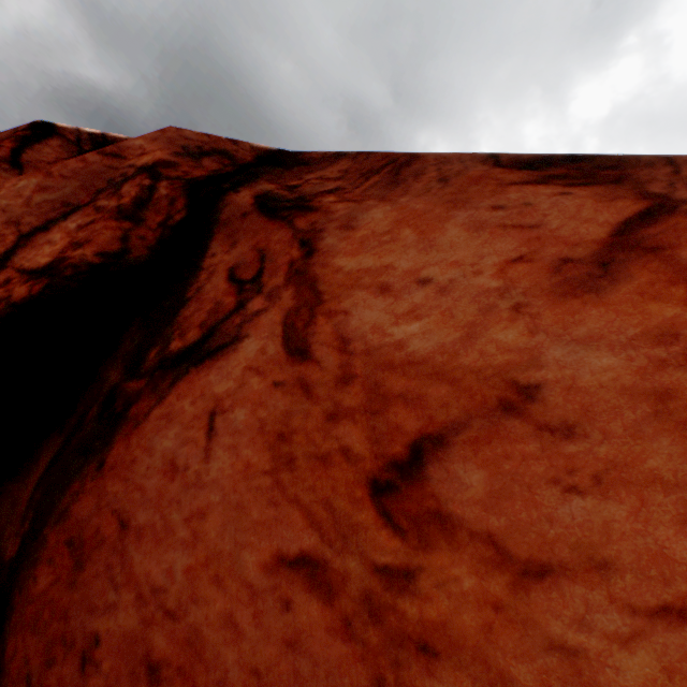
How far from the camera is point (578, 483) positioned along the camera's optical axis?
2150 millimetres

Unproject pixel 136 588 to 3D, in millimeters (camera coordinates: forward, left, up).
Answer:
(3012, 1812, -2151)

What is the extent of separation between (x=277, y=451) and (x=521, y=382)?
2059 millimetres

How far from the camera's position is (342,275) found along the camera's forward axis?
11.8 ft

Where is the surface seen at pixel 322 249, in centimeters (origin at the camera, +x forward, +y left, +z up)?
(387, 24, 106)

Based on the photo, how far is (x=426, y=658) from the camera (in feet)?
6.61

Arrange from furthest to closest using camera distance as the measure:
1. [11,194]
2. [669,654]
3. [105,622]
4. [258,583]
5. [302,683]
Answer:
[11,194] → [105,622] → [258,583] → [302,683] → [669,654]

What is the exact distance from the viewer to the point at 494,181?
12.6ft

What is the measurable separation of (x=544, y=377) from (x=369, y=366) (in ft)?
4.39

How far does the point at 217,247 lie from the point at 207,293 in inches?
29.7

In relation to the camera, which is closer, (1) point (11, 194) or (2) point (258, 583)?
(2) point (258, 583)

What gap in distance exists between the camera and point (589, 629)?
181cm

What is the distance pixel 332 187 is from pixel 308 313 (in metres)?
2.03

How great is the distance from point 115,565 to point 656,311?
201 inches

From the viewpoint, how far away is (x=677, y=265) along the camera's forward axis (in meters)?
2.73

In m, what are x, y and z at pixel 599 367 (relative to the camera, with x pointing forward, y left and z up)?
(2.48, -1.85, -0.17)

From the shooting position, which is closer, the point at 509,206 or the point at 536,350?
the point at 536,350

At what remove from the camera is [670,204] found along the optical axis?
10.00 ft

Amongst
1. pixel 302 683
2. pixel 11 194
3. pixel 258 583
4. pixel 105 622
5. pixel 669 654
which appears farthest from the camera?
pixel 11 194

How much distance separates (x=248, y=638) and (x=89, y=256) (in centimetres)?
452

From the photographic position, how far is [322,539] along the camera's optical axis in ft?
8.32

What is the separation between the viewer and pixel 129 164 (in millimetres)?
4977

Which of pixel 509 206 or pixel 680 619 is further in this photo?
pixel 509 206
